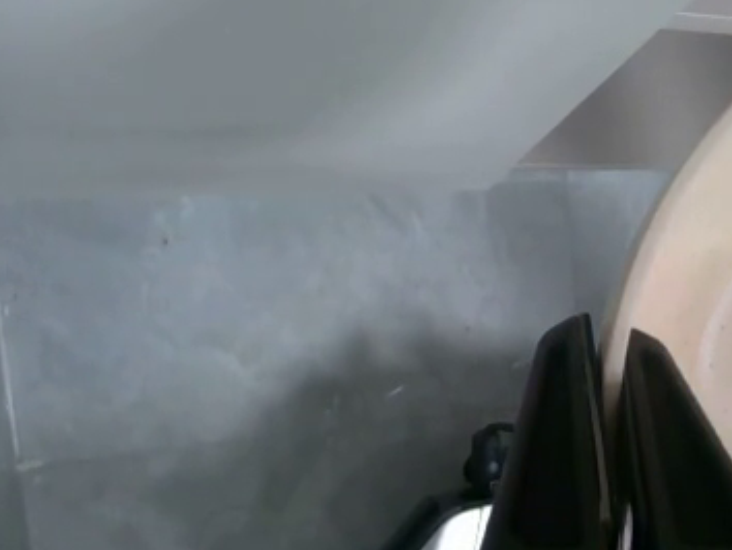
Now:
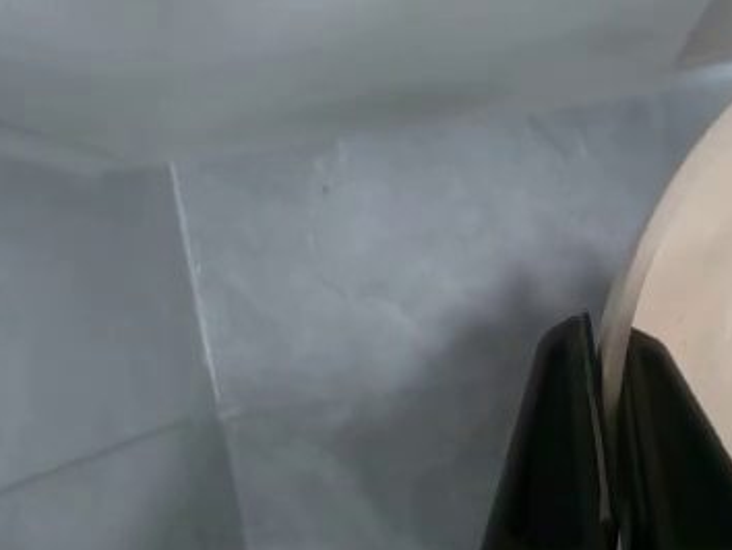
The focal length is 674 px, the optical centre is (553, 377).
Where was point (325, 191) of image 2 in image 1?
[164, 242]
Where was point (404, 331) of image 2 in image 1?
[240, 382]
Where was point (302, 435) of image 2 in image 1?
[119, 487]
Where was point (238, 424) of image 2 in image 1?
[41, 478]
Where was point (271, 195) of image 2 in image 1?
[103, 241]
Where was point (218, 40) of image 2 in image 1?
[176, 115]
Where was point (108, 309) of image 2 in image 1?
out of view
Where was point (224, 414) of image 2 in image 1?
[23, 467]
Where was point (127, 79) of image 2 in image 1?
[64, 132]
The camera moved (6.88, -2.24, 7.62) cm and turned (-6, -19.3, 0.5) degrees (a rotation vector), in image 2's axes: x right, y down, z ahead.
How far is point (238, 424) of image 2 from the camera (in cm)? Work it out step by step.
Same point in image 1: (41, 478)
Lens distortion: too large to triangulate
Depth ~ 66.0 cm
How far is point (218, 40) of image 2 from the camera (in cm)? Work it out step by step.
Same point in image 1: (176, 115)
Lens distortion: small
With the camera's turn undone = (176, 115) rotated by (6, 19.3, -0.5) degrees = (423, 69)
Disparity in x = 423 - 218 = 205 px
Pixels from centre = 423 - 553 = -130 px
Depth = (focal length * move right - pixels from centre * move ahead) / disparity = (674 * 6.88 - (-130) * 7.62) / 205 = (4637.12 - (-990.6)) / 205 = 5627.72 / 205 = 27.5 cm
